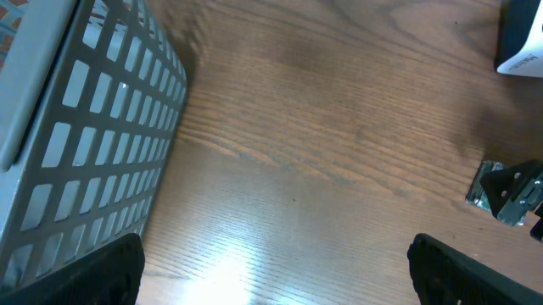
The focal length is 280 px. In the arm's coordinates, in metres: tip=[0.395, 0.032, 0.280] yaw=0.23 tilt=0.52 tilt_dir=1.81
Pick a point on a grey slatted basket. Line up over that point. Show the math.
Grey slatted basket: pixel (98, 97)
Going straight down, the gripper lands at: (273, 191)
Error right in the image ≈ -0.119 m
Error up in the image ≈ 0.075 m
Image right, in the arm's axes = (cos(yaw), sin(yaw)) = (cos(0.23), sin(0.23)) = (0.974, 0.228)
Image up, in the arm's axes = (-sin(yaw), cos(yaw)) = (-0.228, 0.974)
Move = error right × image right + error up × image up = -0.119 × (0.974, 0.228) + 0.075 × (-0.228, 0.974) = (-0.133, 0.046) m
New position = tip + move = (0.395, 0.032) + (-0.133, 0.046) = (0.262, 0.078) m
Distance to move = √((-0.133)² + 0.046²) = 0.141 m
Lined up already (within 0.02 m)? 0.141 ≥ 0.02, so no
